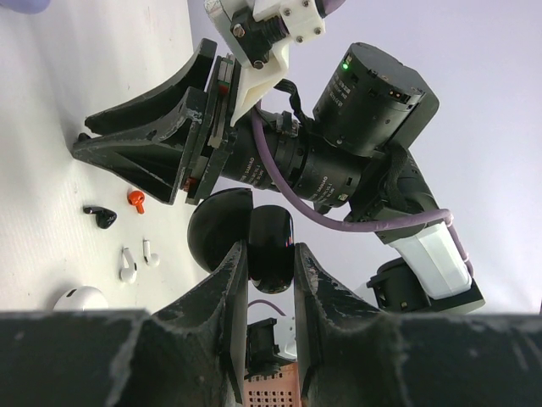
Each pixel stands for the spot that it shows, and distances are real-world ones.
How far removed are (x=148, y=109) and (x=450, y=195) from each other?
0.83m

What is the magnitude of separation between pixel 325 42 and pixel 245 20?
2.261 feet

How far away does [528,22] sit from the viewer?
0.76 metres

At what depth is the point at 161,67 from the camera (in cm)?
47.2

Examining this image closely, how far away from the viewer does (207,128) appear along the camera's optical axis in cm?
19.1

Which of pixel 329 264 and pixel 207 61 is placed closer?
pixel 207 61

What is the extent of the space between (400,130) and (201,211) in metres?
0.15

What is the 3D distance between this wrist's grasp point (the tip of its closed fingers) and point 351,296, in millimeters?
66

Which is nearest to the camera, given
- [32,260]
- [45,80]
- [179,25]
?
[32,260]

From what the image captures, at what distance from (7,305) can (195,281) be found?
40.4 centimetres

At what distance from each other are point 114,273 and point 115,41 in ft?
0.75

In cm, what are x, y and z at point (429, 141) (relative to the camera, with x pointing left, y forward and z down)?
(-38.5, 82.4, -15.5)

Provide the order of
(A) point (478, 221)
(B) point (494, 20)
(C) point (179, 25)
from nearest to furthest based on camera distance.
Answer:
(C) point (179, 25)
(B) point (494, 20)
(A) point (478, 221)

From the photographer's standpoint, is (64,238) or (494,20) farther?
(494,20)

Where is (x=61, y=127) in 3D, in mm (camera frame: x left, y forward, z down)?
(151, 230, -53)

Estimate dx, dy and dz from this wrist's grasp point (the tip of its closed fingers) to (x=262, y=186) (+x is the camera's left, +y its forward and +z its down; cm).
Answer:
(0.8, 10.0, -3.2)

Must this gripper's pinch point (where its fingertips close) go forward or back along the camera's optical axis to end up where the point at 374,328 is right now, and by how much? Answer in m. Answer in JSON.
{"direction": "back", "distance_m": 0.113}

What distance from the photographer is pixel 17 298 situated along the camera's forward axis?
179 mm

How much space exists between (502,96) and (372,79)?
2.659ft

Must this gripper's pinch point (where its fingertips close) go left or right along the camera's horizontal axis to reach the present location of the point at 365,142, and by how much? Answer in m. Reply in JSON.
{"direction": "right", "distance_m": 0.061}

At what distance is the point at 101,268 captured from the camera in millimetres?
267

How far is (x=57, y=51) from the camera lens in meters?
0.23

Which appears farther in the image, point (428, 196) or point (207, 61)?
point (428, 196)

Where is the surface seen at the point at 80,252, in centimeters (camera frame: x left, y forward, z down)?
(14.4, 24.1, 3.6)

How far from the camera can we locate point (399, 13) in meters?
0.75

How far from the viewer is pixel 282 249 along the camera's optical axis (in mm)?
129

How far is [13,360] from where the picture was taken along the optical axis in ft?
0.10
